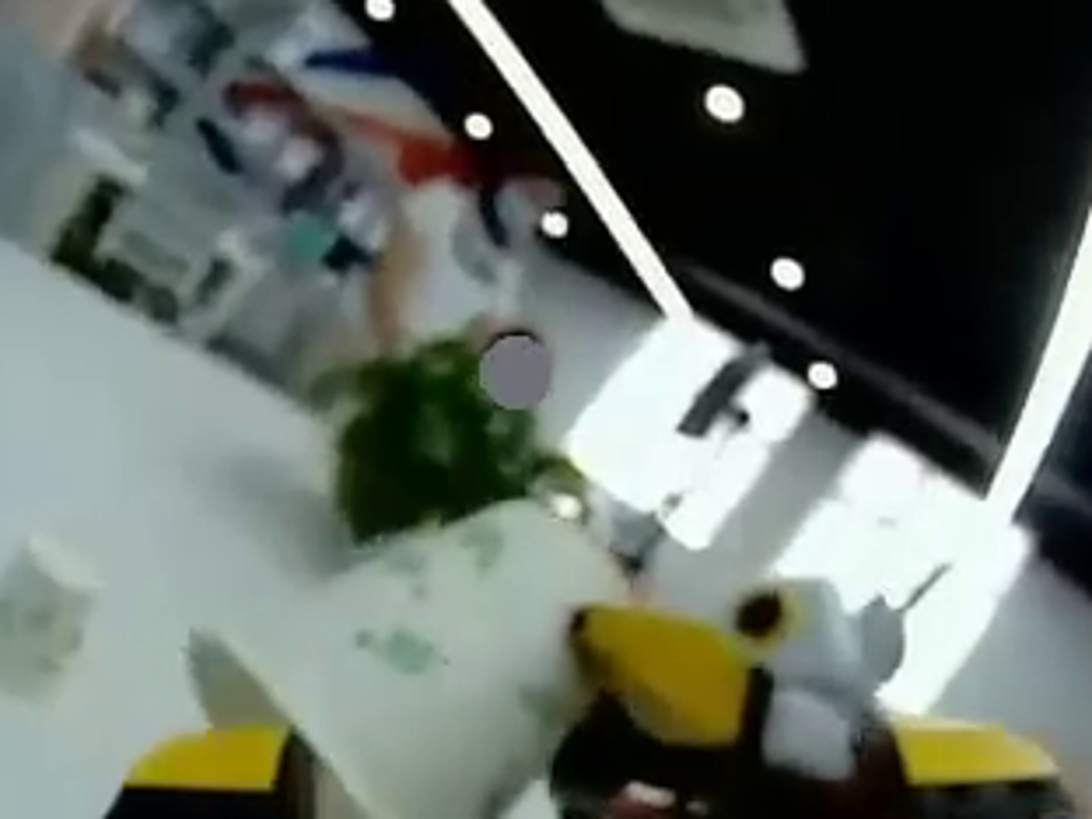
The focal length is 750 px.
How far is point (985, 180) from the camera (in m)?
2.90
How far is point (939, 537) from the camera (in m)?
4.80
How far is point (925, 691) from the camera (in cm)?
441.2
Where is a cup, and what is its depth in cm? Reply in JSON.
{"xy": [428, 684], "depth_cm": 12.4}
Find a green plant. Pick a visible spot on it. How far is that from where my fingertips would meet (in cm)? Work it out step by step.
Where the fingertips would meet: at (552, 695), depth: about 12.4 cm
Green plant: at (428, 442), depth: about 78.5 cm
Ahead = object depth - fingertip depth = 78.5 - 12.4 = 66.1 cm
Right of the fingertips: about -14.5 cm
Down from the fingertips: about -1.4 cm
Distance = sqrt(ahead^2 + right^2 + down^2) = sqrt(66.1^2 + (-14.5)^2 + (-1.4)^2) = 67.7 cm
